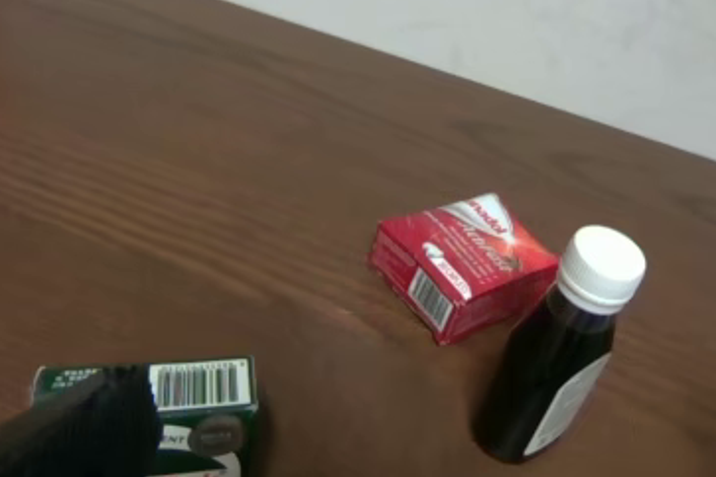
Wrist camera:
If you read the image row by row starting at the bottom edge, which of the bottle @ x=555, y=355 or the white cap @ x=604, y=261 comes up first? the bottle
If the camera turned toward the bottle @ x=555, y=355 and badly overshot, from which edge of the view would the bottle @ x=555, y=355 leave, left or right? left
